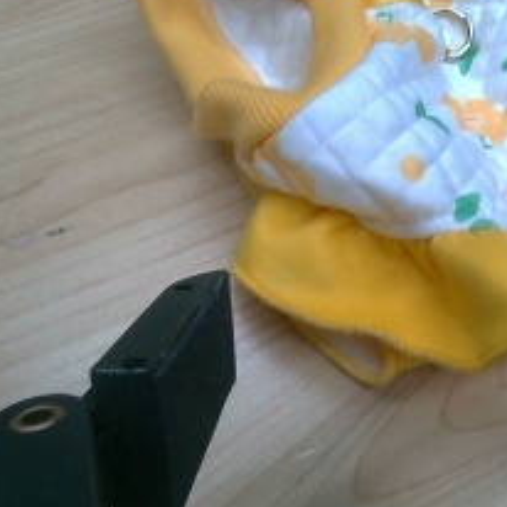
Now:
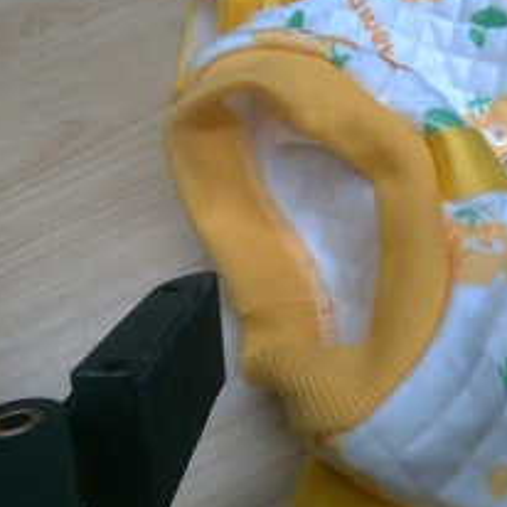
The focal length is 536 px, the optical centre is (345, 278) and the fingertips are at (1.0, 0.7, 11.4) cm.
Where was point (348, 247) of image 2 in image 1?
[288, 64]
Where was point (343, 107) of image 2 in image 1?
out of view
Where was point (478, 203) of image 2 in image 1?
[395, 8]
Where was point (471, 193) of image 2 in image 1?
[389, 0]
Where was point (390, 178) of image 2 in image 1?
out of view
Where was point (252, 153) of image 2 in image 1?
out of view
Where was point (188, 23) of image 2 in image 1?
out of view
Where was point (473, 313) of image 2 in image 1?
[389, 56]
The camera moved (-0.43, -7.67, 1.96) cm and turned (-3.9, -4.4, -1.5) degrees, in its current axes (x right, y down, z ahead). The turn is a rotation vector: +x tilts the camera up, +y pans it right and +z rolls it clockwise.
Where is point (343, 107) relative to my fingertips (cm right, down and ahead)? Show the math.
Same point in image 1: out of view, so can't triangulate
Depth by eye: about 13.5 cm
Right of the camera = (x - centre x) * depth / focal length = (343 - 345) * 13.5 / 536 = -0.1 cm
Down from the camera = (y - centre y) * depth / focal length = (107 - 278) * 13.5 / 536 = -4.3 cm
Offset = (right, down, depth) - fingertips = (-0.1, -4.3, 13.5) - (1.0, 0.7, 11.4) = (-1.1, -5.0, 2.1) cm
Between the fingers? no
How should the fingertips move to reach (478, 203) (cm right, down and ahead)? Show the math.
Same point in image 1: (395, 8)
Lens distortion: small
Corrected for the turn = (395, 8) rotated by (3.9, 4.4, 1.5) degrees = (448, -41)
Disparity in y = -41 - 203 = -244 px
Pixels from centre = -41 - 278 = -319 px
Depth = (focal length * move down - pixels from centre * move ahead) / disparity = (536 * (-7.67) - (-319) * 1.96) / (-244) = (-4111.12 - (-625.24)) / (-244) = -3485.88 / (-244) = 14.3 cm
Right of the camera = (x - centre x) * depth / focal length = (478 - 345) * 14.3 / 536 = 3.5 cm
Down from the camera = (y - centre y) * depth / focal length = (203 - 278) * 14.3 / 536 = -2.0 cm
Offset = (right, down, depth) - fingertips = (3.5, -2.0, 14.3) - (1.0, 0.7, 11.4) = (2.5, -2.7, 2.9) cm
Between the fingers? no
